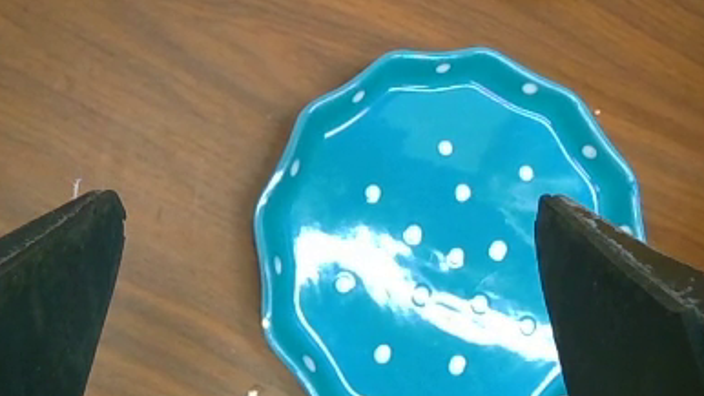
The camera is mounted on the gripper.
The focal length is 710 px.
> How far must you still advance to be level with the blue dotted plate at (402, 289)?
About 0.074 metres
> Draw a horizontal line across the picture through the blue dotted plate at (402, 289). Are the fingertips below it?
No
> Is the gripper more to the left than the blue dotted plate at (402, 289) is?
Yes
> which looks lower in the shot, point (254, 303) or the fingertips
Point (254, 303)
